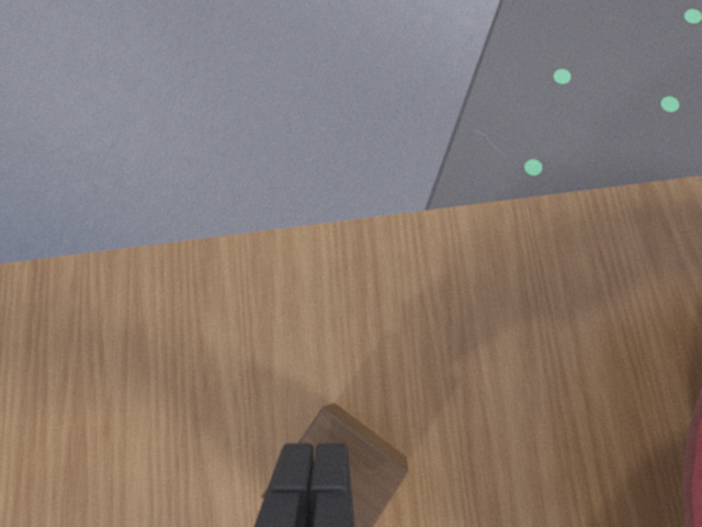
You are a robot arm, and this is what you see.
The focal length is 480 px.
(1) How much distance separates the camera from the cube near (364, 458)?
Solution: 160 mm
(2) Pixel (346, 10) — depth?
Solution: 1294 mm
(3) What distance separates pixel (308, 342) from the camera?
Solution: 206 mm
